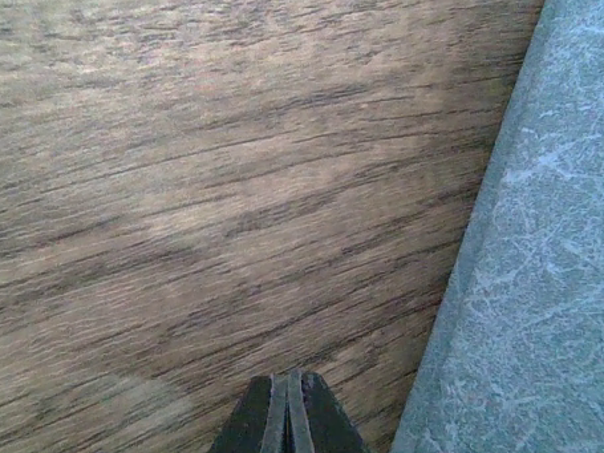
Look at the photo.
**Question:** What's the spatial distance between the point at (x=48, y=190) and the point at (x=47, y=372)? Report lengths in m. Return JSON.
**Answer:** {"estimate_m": 0.027}

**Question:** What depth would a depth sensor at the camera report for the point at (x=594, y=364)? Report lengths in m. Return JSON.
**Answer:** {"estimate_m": 0.074}

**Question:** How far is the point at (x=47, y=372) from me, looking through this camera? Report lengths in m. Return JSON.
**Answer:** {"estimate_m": 0.077}

